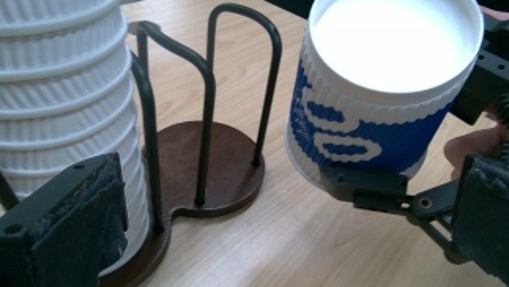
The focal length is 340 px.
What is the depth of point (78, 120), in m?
0.14
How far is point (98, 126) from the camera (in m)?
0.14
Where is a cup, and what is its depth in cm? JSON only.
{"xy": [391, 43], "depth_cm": 12.0}
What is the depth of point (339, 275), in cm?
24.5
